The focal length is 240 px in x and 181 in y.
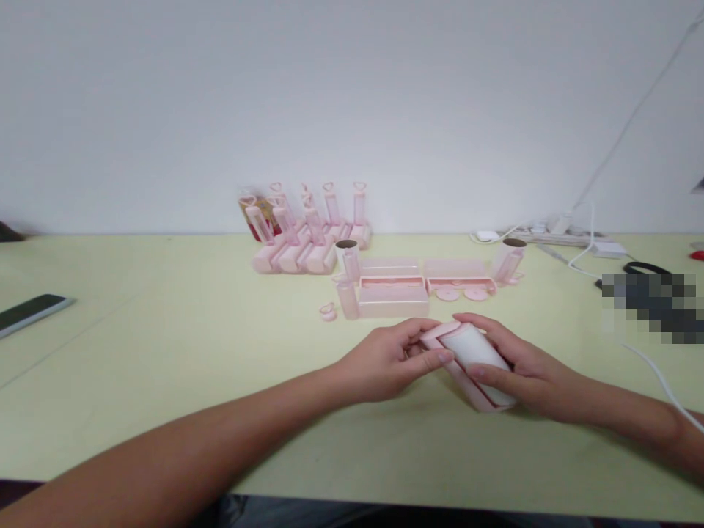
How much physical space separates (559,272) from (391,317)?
374mm

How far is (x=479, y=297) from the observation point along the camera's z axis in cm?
39.4

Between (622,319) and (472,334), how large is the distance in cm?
32.3

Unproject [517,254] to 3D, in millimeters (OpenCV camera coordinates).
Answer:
(274, -21, 366)

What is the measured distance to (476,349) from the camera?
0.743ft

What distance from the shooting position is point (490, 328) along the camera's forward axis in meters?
0.225

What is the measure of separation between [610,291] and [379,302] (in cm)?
37.9

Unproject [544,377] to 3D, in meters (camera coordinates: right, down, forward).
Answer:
(0.168, 0.131, 0.187)

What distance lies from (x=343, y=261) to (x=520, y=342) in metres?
0.296

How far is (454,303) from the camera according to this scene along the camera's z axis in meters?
0.389

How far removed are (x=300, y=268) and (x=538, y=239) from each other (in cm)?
56.9

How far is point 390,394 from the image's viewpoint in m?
0.219

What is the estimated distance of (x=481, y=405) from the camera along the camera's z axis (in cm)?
22.8

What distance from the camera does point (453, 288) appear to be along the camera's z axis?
1.364ft

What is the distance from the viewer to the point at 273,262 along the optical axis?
20.14 inches

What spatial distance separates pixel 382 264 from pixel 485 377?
307mm

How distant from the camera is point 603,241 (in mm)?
496

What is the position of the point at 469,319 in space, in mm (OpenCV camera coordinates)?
(124, 77, 237)
